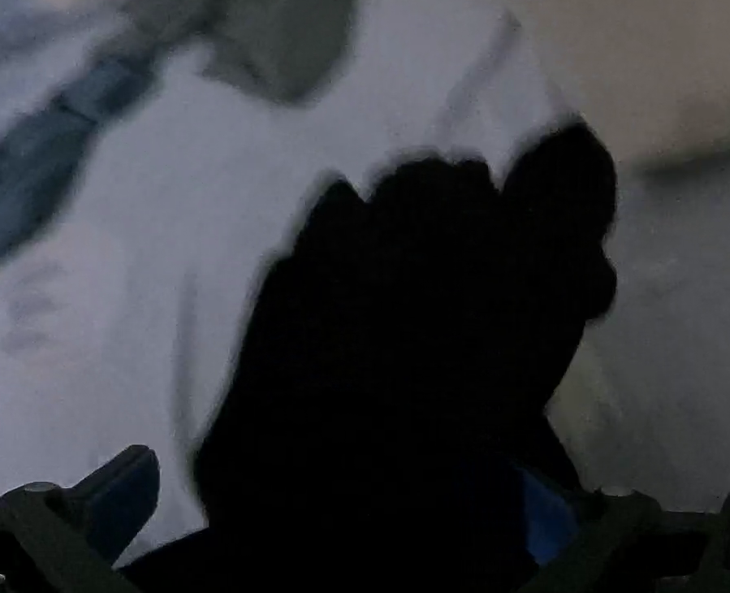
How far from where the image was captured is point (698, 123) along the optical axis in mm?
329

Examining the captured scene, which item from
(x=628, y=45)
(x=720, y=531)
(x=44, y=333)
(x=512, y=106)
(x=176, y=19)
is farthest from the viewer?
(x=176, y=19)

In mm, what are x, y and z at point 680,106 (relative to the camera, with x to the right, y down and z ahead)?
(201, -120, 336)

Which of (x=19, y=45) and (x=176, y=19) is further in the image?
(x=19, y=45)

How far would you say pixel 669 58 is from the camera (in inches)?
13.69

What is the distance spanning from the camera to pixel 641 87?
0.351 m

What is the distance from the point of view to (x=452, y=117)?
1.514ft

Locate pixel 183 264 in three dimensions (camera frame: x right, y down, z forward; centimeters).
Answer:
(-14.9, -2.7, 48.8)

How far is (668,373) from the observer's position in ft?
1.039

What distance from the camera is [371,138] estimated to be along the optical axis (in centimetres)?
47.8

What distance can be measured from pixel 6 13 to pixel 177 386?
0.736m

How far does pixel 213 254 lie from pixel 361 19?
27.9cm

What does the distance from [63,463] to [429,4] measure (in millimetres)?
526

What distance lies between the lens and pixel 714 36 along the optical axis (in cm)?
33.6

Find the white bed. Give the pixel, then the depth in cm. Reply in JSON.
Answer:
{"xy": [187, 190], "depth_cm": 52.9}

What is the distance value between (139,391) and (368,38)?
0.377 m

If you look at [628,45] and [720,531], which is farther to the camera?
[628,45]

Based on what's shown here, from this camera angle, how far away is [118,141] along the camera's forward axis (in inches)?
24.01
